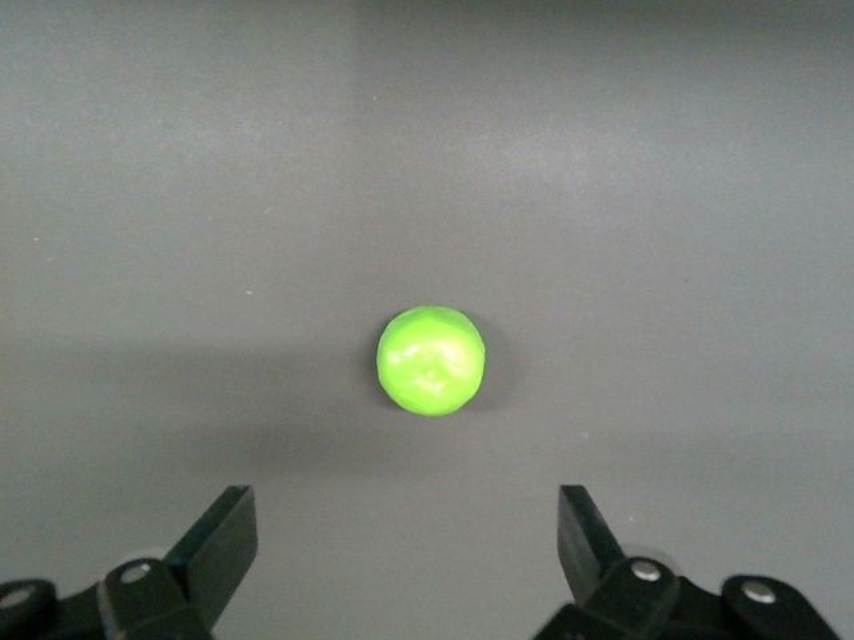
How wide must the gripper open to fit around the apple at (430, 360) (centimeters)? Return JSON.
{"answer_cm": 7.4}
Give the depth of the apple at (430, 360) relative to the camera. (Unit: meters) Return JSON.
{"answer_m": 0.343}
